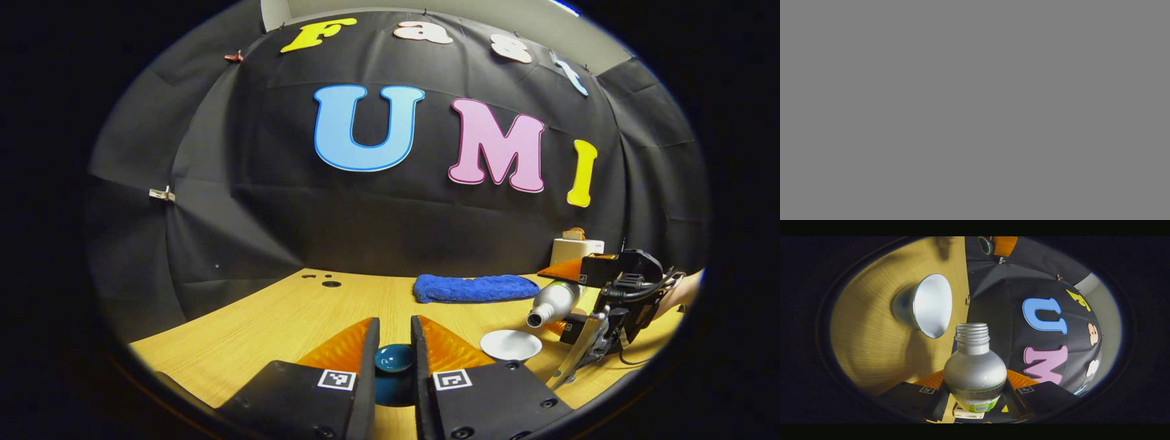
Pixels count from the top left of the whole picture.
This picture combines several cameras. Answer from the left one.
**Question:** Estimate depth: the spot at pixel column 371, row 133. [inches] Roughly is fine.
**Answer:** 21 inches or so.

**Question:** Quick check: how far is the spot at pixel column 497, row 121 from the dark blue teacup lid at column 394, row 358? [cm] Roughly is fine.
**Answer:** About 72 centimeters apart.

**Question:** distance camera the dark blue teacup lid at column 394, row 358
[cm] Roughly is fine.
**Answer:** It's 9 centimeters away.

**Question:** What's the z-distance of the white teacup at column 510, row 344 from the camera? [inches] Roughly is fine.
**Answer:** It's about 7 inches away.

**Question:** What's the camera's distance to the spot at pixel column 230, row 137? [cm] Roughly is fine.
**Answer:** I'd say 48 centimeters.

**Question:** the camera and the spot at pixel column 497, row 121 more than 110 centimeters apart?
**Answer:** nope

